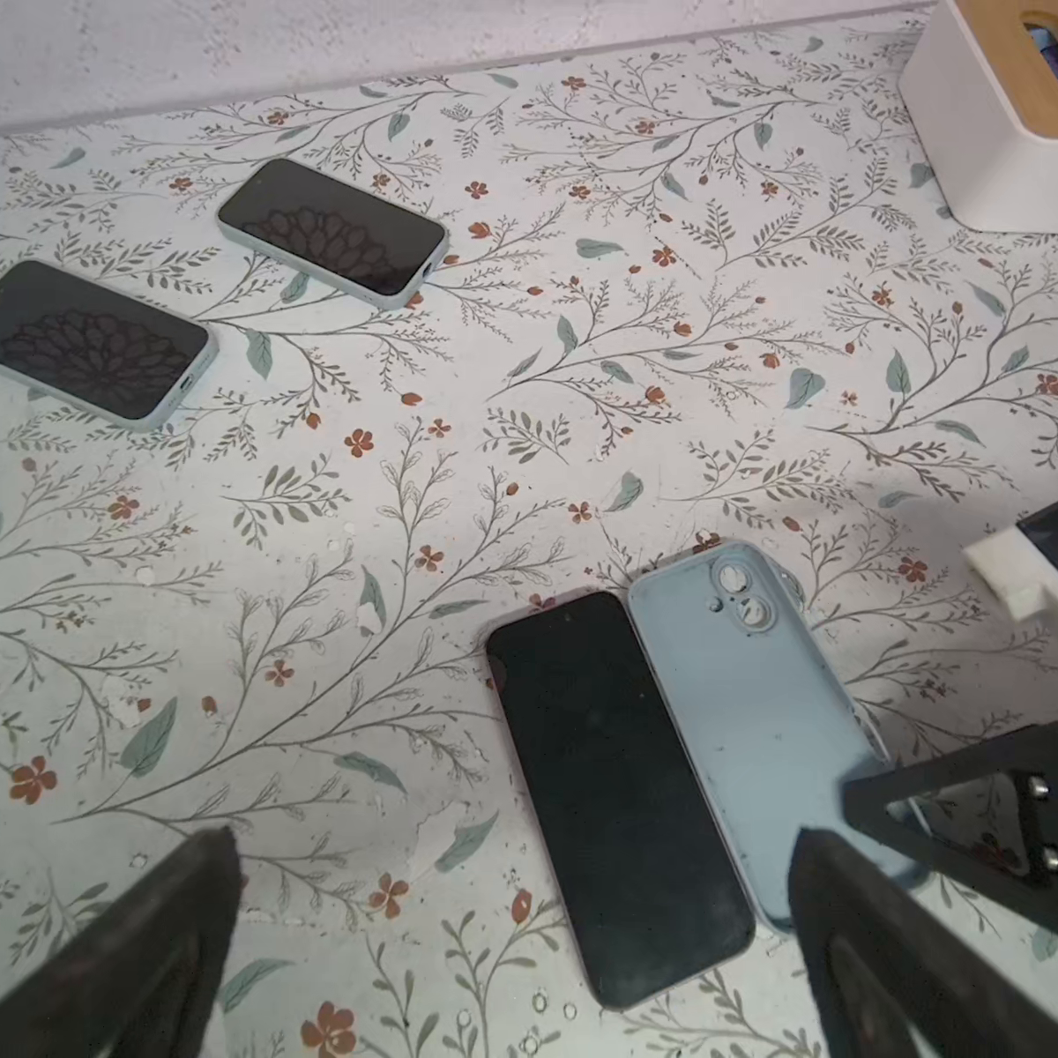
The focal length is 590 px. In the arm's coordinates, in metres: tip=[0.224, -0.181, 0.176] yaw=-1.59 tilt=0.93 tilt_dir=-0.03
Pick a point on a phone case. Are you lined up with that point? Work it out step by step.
Phone case: pixel (760, 703)
Going straight down, the gripper lands at: (496, 853)
Error right in the picture ≈ 0.122 m
Error up in the picture ≈ 0.056 m
Picture right, in the arm's axes = (cos(yaw), sin(yaw)) = (cos(-1.59), sin(-1.59)) = (-0.019, -1.000)
Picture up, in the arm's axes = (-sin(yaw), cos(yaw)) = (1.000, -0.019)
Move = error right × picture right + error up × picture up = 0.122 × (-0.019, -1.000) + 0.056 × (1.000, -0.019) = (0.054, -0.123) m
Goal = tip + move = (0.224, -0.181) + (0.054, -0.123) = (0.278, -0.304) m
Length of the move = √(0.054² + (-0.123)²) = 0.134 m
Lined up (within 0.02 m)? 0.134 ≥ 0.02, so no
